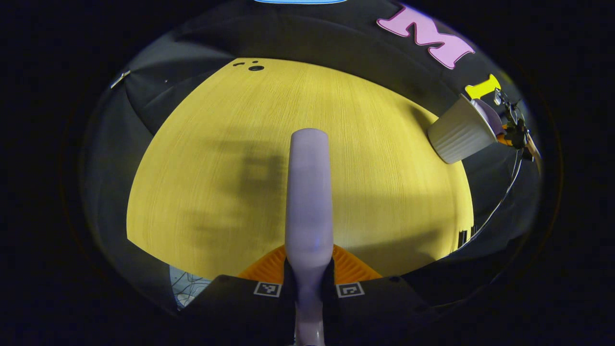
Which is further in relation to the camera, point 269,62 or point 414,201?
point 269,62

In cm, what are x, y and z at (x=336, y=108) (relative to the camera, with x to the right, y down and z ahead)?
(6.5, -17.2, 31.0)

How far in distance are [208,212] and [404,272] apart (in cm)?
36.9

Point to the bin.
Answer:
(459, 134)

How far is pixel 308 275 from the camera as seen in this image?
9.2 centimetres

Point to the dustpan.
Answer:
[486, 114]

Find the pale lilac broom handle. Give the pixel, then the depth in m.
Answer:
[308, 192], 0.117 m

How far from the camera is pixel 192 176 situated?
0.643 ft

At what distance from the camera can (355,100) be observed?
0.34m

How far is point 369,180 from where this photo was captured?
0.845 feet

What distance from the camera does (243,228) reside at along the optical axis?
18.7 cm

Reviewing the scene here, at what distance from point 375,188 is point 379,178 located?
27mm

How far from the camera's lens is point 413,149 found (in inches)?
12.83

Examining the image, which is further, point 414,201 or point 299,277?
point 414,201

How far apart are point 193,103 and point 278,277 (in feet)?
1.32

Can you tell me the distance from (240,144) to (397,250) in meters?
0.35

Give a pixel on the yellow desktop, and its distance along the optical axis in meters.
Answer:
[216,144], 0.223 meters

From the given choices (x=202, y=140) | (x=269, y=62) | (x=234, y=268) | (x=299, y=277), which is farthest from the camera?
(x=269, y=62)

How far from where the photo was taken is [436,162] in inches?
13.39

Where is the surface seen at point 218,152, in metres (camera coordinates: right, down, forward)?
(-0.146, -0.045, 0.220)

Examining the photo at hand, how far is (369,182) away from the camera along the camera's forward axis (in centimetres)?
25.6
